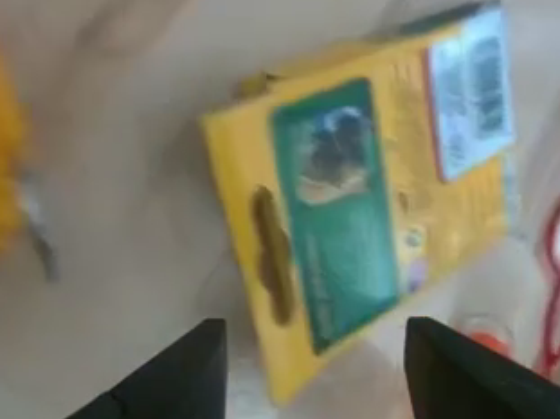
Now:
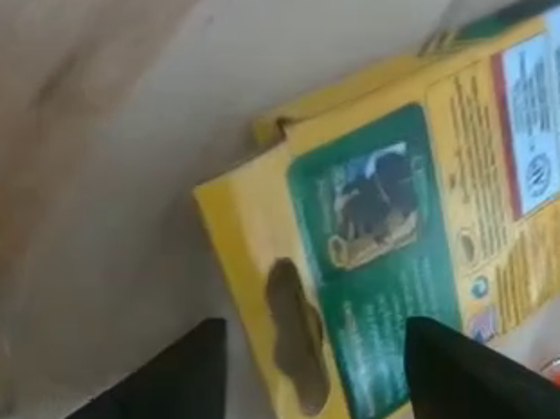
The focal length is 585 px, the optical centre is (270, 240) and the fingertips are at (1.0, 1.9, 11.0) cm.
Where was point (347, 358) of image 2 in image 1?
[310, 283]
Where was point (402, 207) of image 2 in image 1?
[353, 160]
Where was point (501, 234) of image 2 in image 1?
[428, 195]
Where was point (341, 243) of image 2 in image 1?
[307, 182]
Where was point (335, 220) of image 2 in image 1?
[303, 162]
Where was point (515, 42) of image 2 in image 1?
[439, 41]
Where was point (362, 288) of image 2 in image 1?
[322, 223]
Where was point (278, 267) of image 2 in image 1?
[259, 192]
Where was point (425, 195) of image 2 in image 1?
[371, 153]
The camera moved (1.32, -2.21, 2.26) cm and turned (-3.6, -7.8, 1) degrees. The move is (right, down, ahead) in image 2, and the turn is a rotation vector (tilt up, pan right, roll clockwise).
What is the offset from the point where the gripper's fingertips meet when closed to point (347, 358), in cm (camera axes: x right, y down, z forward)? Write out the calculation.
Match in image 1: (310, 283)
Lens distortion: small
Without the rotation = (310, 283) rotated by (3.6, 7.8, -1) degrees = (392, 245)
Disparity in y = 245 − 358 = -113 px
Pixels from centre = 245 − 240 = 5 px
Depth = (focal length × move down − pixels from centre × move ahead) ÷ disparity = (585 × (-2.21) − 5 × 2.26) ÷ (-113) = (-1292.85 − 11.3) ÷ (-113) = -1304.15 ÷ (-113) = 11.5 cm
Right of the camera = (x − centre x) × depth ÷ focal length = (347 − 270) × 11.5 ÷ 585 = 1.5 cm
Down from the camera = (y − centre y) × depth ÷ focal length = (358 − 240) × 11.5 ÷ 585 = 2.3 cm
From the fingertips = (right, down, depth) − fingertips = (1.5, 2.3, 11.5) − (1.0, 1.9, 11.0) = (0.5, 0.4, 0.5) cm
If I closed now, would that point be between the fingertips? yes
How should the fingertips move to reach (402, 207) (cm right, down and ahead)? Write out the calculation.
Match in image 1: (353, 160)
Lens distortion: small
Without the rotation = (353, 160) rotated by (3.6, 7.8, -1) degrees = (436, 117)
Disparity in y = 117 − 207 = -90 px
Pixels from centre = 117 − 240 = -123 px
Depth = (focal length × move down − pixels from centre × move ahead) ÷ disparity = (585 × (-2.21) − (-123) × 2.26) ÷ (-90) = (-1292.85 − (-277.98)) ÷ (-90) = -1014.87 ÷ (-90) = 11.3 cm
Right of the camera = (x − centre x) × depth ÷ focal length = (402 − 270) × 11.3 ÷ 585 = 2.5 cm
Down from the camera = (y − centre y) × depth ÷ focal length = (207 − 240) × 11.3 ÷ 585 = -0.6 cm
From the fingertips = (right, down, depth) − fingertips = (2.5, -0.6, 11.3) − (1.0, 1.9, 11.0) = (1.5, -2.5, 0.3) cm
If I closed now, would that point be between the fingertips? no
